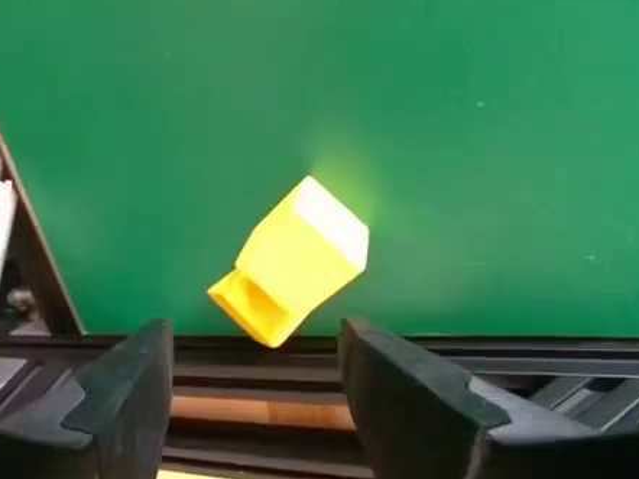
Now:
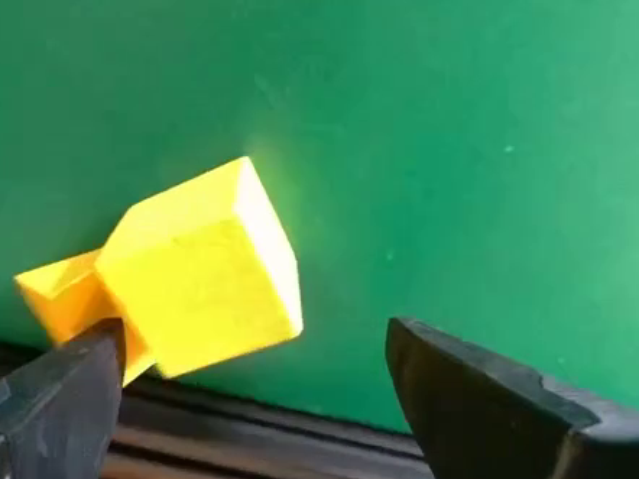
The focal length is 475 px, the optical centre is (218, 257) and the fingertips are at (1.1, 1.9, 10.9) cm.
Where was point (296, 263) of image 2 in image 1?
[368, 231]
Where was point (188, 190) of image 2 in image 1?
[281, 208]
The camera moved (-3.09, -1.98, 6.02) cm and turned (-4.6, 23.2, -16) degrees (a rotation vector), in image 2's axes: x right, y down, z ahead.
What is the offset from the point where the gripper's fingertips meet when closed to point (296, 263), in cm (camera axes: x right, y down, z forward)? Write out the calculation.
Same point in image 1: (368, 231)
Lens distortion: small
Corrected for the turn = (368, 231) rotated by (4.6, -23.2, 16) degrees = (180, 209)
Shift in x = 180 - 296 = -116 px
Pixels from centre = 180 - 218 = -38 px
Depth = (focal length * move right - pixels from centre * move ahead) / shift = (475 * (-3.09) - (-38) * 6.02) / (-116) = (-1467.75 - (-228.76)) / (-116) = -1238.99 / (-116) = 10.7 cm
Right of the camera = (x - centre x) * depth / focal length = (296 - 218) * 10.7 / 475 = 1.8 cm
Down from the camera = (y - centre y) * depth / focal length = (263 - 257) * 10.7 / 475 = 0.1 cm
From the fingertips = (right, down, depth) - fingertips = (1.8, 0.1, 10.7) - (1.1, 1.9, 10.9) = (0.7, -1.8, -0.2) cm
If I closed now, would that point be between the fingertips? maybe
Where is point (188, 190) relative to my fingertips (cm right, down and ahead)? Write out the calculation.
Same point in image 1: (281, 208)
Lens distortion: small
Corrected for the turn = (281, 208) rotated by (4.6, -23.2, 16) degrees = (104, 160)
Shift in x = 104 - 188 = -84 px
Pixels from centre = 104 - 218 = -114 px
Depth = (focal length * move right - pixels from centre * move ahead) / shift = (475 * (-3.09) - (-114) * 6.02) / (-84) = (-1467.75 - (-686.28)) / (-84) = -781.47 / (-84) = 9.3 cm
Right of the camera = (x - centre x) * depth / focal length = (188 - 218) * 9.3 / 475 = -0.6 cm
Down from the camera = (y - centre y) * depth / focal length = (190 - 257) * 9.3 / 475 = -1.3 cm
From the fingertips = (right, down, depth) - fingertips = (-0.6, -1.3, 9.3) - (1.1, 1.9, 10.9) = (-1.7, -3.2, -1.6) cm
If I closed now, would that point be between the fingertips? no
